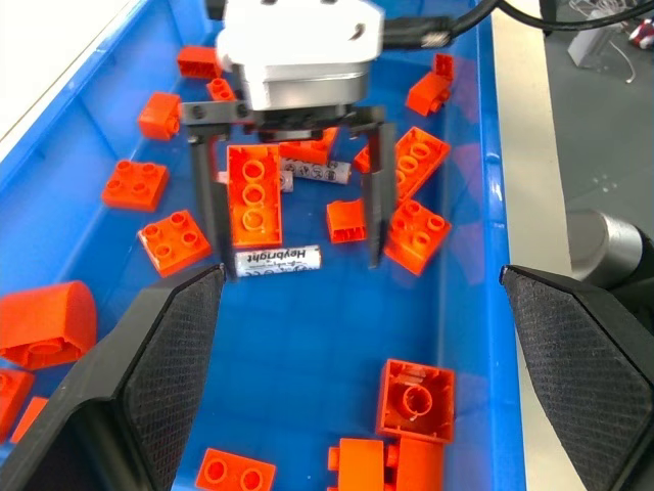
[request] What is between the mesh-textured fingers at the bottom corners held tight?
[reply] Nothing, they are wide apart
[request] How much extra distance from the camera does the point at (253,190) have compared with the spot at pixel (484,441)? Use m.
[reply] 0.085 m.
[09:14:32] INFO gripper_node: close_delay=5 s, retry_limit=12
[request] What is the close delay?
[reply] The close delay is 5 s.
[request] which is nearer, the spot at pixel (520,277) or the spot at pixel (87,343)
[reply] The spot at pixel (520,277).
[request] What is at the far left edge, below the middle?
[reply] An orange toy block with a curved side
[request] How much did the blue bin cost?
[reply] Can't tell from the photo
